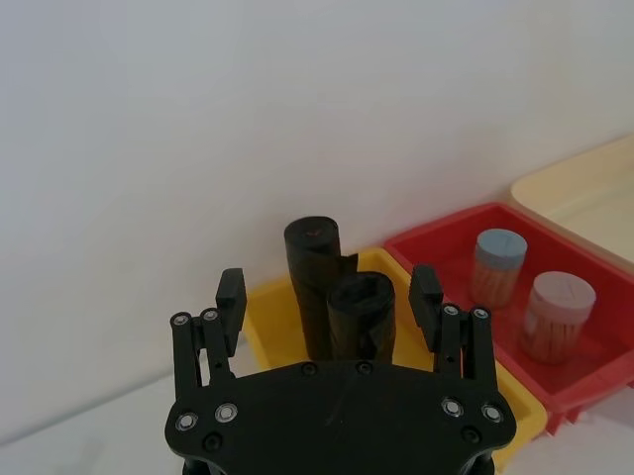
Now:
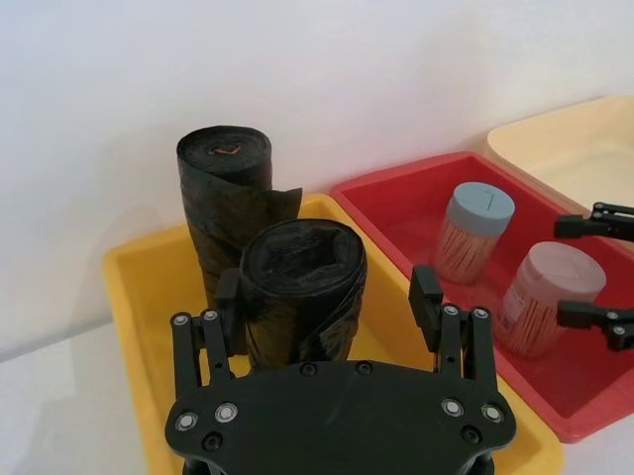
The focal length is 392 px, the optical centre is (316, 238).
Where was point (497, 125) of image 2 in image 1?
[519, 177]
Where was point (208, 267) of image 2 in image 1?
[304, 304]
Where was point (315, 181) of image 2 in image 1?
[371, 239]
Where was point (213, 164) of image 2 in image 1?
[305, 243]
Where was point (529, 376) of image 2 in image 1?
[550, 378]
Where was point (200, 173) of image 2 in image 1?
[298, 248]
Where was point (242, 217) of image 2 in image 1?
[324, 272]
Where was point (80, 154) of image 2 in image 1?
[222, 239]
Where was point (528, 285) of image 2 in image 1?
[535, 305]
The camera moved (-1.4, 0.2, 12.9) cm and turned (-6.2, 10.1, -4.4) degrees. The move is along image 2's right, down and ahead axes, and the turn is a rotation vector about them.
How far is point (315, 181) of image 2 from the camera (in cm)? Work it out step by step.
In image 1: (371, 239)
Lens distortion: small
Corrected for the turn = (371, 239) rotated by (6.2, -10.1, 4.4) degrees = (303, 198)
Shift in y = 198 − 181 = 17 px
Pixels from centre = 198 − 238 = -40 px
Depth = (focal length × move down − pixels from centre × move ahead) ÷ shift = (392 × 0.2 − (-40) × 12.9) ÷ 17 = (78.4 − (-516)) ÷ 17 = 594.4 ÷ 17 = 35.0 cm
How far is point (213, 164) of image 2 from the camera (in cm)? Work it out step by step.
In image 1: (305, 243)
Lens distortion: small
Corrected for the turn = (305, 243) rotated by (6.2, -10.1, 4.4) degrees = (236, 196)
Shift in y = 196 − 164 = 32 px
Pixels from centre = 196 − 238 = -42 px
Depth = (focal length × move down − pixels from centre × move ahead) ÷ shift = (392 × 0.2 − (-42) × 12.9) ÷ 32 = (78.4 − (-541.8)) ÷ 32 = 620.2 ÷ 32 = 19.4 cm
